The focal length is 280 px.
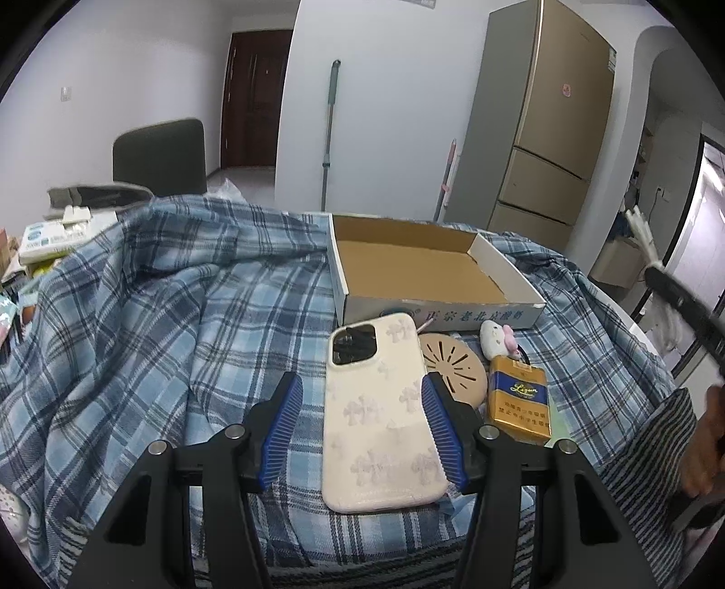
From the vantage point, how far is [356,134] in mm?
1183

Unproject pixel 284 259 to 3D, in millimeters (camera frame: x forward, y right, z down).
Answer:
(325, -94, -56)

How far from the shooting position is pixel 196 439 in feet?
0.482

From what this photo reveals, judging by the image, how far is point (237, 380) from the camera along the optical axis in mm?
192

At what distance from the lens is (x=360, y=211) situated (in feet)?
4.741

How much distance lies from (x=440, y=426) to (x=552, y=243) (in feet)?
4.695

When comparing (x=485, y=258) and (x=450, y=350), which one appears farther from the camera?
(x=485, y=258)

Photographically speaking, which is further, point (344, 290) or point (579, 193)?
point (579, 193)

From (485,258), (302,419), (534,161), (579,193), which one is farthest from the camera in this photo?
(579,193)

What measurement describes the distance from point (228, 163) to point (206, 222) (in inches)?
161.13

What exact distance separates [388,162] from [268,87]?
116.25 inches

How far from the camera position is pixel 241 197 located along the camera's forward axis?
40.8 cm

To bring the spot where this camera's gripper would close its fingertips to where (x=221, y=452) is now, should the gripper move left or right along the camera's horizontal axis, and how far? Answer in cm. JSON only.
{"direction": "left", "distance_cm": 4.0}

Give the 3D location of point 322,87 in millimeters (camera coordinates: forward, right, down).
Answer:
(1006, -188, -1032)

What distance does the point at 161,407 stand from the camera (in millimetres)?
146

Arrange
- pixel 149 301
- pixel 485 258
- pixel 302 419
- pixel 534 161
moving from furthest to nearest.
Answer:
pixel 534 161 > pixel 485 258 > pixel 149 301 > pixel 302 419

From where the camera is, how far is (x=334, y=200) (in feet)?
4.559

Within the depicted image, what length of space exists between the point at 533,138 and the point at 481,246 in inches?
33.51

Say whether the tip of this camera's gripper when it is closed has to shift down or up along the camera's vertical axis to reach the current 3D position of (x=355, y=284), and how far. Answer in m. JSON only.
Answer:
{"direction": "up", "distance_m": 0.059}

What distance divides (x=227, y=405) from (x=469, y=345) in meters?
0.225

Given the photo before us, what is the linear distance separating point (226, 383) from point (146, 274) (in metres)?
0.161

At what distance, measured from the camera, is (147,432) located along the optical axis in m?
0.129

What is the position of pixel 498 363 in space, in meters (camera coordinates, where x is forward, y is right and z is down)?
(0.222, 0.120, 0.051)

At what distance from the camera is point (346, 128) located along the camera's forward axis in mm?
1161

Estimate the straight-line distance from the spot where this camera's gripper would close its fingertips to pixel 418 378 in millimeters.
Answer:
61

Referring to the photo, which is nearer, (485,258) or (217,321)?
(217,321)

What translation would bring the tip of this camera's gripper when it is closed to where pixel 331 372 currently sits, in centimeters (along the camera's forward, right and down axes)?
(7.1, -2.3, 1.5)
